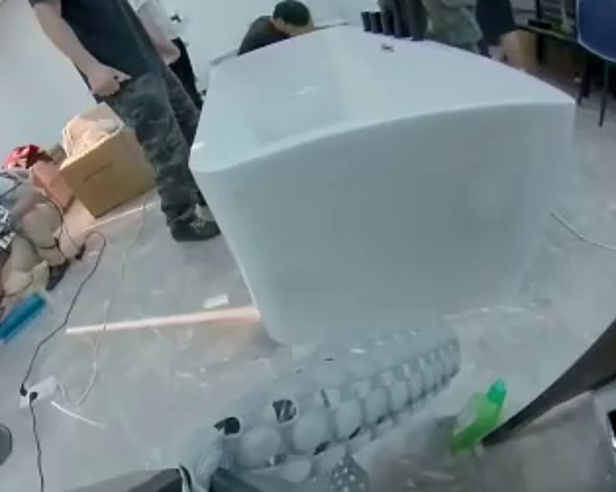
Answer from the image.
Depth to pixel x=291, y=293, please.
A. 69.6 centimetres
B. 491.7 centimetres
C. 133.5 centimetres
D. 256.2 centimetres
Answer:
A. 69.6 centimetres
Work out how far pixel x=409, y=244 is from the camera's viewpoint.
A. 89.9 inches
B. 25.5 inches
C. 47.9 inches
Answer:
B. 25.5 inches
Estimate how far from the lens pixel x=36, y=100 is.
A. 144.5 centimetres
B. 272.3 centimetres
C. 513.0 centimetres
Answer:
B. 272.3 centimetres
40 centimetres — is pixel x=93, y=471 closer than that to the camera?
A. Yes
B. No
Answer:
B. No
